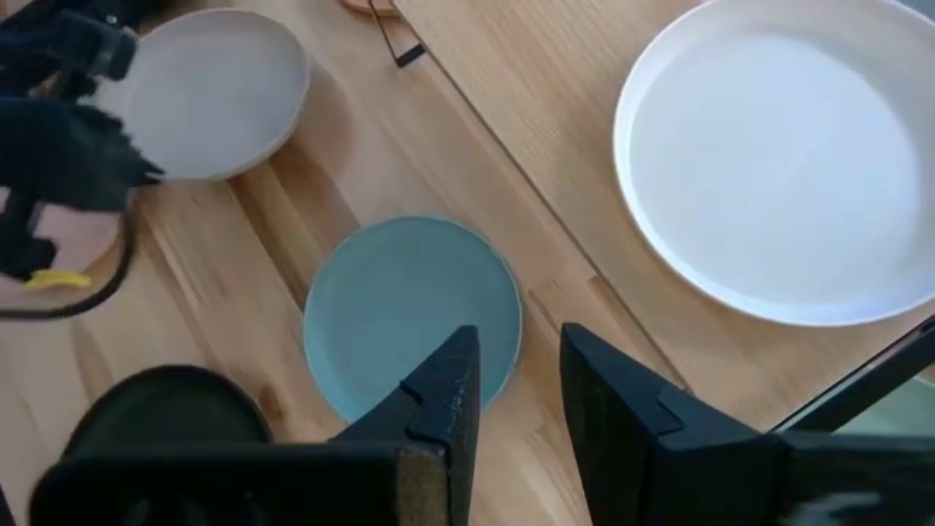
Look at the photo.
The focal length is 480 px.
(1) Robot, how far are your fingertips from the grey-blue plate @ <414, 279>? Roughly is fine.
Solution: 32 cm
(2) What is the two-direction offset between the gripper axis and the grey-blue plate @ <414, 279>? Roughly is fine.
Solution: left: 7 cm, down: 11 cm
